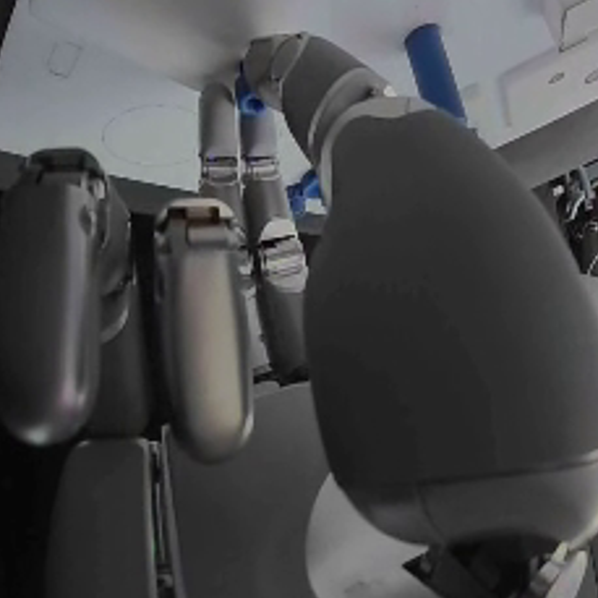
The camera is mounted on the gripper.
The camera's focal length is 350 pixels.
Input: Which lies at the greater depth: the spot at pixel 79,24 or the spot at pixel 578,66?
Output: spot at pixel 578,66
Input: Which is the far one, the spot at pixel 536,30 or the spot at pixel 82,53?
Output: spot at pixel 536,30
Input: Tell me the distance from the viewpoint to the spot at pixel 157,108. Give it in centimetres. Just the number.
Output: 14.7
Input: I'm checking: the spot at pixel 520,16 further than 6 centimeters from the camera? (yes/no)
Output: yes
Input: How far back from the lens is the spot at pixel 343,22, in centimetres? Just the number.
Output: 10.5
Input: Could you tell me how far apart the spot at pixel 157,108 and the spot at pixel 343,22 really are, in centimetres? Just the number.
Output: 9.3
Input: How far off is the spot at pixel 520,16 from the spot at pixel 578,66, in centimetres? Just the number.
Output: 9.0
